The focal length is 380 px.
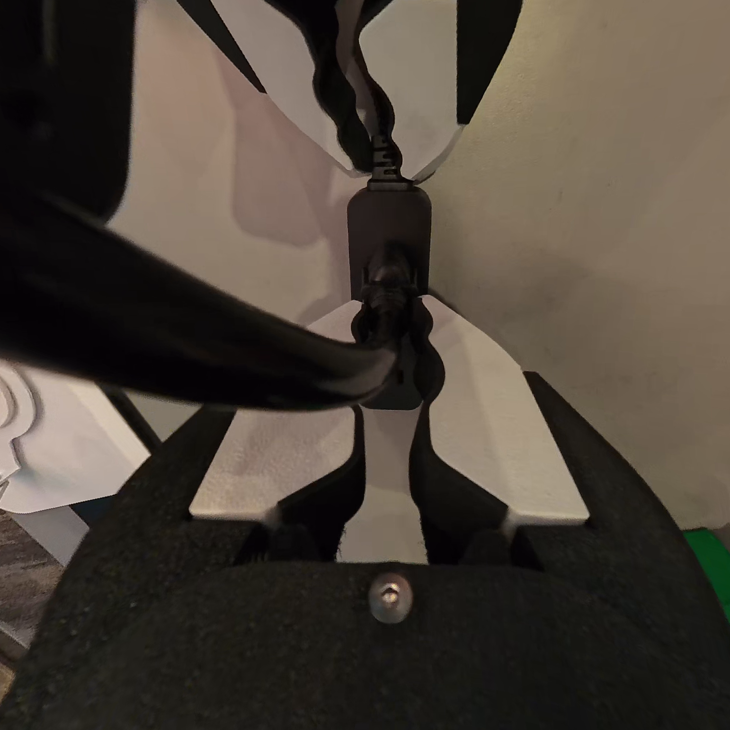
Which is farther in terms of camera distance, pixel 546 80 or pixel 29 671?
pixel 546 80

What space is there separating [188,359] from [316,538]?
2.03 inches

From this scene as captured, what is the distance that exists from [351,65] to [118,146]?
0.519 ft

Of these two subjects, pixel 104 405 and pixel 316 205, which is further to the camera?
pixel 104 405

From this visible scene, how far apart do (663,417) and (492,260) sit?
14.9 centimetres

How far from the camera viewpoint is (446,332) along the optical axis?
107mm

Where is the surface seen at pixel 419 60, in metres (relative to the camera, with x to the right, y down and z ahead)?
(0.015, -0.081, 0.092)

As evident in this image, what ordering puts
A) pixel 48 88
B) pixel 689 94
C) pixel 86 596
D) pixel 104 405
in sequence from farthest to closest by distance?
pixel 104 405 > pixel 689 94 > pixel 86 596 > pixel 48 88

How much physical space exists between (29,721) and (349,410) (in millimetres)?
57

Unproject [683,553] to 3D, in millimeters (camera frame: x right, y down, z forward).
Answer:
(49, 29, 57)

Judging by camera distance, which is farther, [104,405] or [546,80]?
[104,405]

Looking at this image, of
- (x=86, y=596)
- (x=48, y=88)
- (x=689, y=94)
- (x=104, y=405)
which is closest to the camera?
(x=48, y=88)

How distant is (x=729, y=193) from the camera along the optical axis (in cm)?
15.7

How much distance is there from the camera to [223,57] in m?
0.162

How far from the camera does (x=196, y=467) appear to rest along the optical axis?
0.075 metres

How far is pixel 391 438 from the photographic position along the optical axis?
26.1cm

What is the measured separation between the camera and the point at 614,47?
137 millimetres

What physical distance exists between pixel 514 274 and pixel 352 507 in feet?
0.523

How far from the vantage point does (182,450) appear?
78 millimetres

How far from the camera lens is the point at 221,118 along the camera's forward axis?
0.175 metres

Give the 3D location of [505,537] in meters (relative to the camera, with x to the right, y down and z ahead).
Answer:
(0.024, 0.028, 0.063)

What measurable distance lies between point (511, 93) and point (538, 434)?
15.6 centimetres

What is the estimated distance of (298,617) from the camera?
0.051m
